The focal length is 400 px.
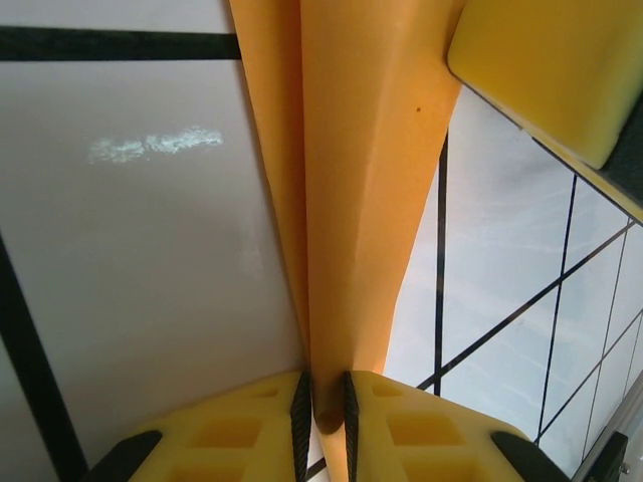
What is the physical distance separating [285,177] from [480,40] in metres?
0.045

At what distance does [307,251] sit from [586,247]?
7.34 inches

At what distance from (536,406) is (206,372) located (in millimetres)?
202

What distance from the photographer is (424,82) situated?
83 mm

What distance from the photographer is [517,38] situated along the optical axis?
0.226 ft

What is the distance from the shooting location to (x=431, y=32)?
3.02 inches

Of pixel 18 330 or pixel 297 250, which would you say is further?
pixel 297 250

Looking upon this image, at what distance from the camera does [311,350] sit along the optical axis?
0.091 meters

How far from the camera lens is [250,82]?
68 millimetres

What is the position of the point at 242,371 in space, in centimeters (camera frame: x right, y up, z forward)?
(-1.6, -2.6, 8.2)

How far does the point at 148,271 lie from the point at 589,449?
15.66 inches

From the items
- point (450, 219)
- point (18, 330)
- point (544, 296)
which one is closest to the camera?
point (18, 330)

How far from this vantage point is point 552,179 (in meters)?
0.160

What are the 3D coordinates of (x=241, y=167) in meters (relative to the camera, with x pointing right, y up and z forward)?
(-0.014, 0.014, 0.072)

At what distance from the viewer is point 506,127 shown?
0.127 metres

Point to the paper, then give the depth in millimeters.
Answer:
(352, 201), 81 millimeters

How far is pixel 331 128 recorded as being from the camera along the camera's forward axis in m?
0.074

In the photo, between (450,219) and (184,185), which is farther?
(450,219)
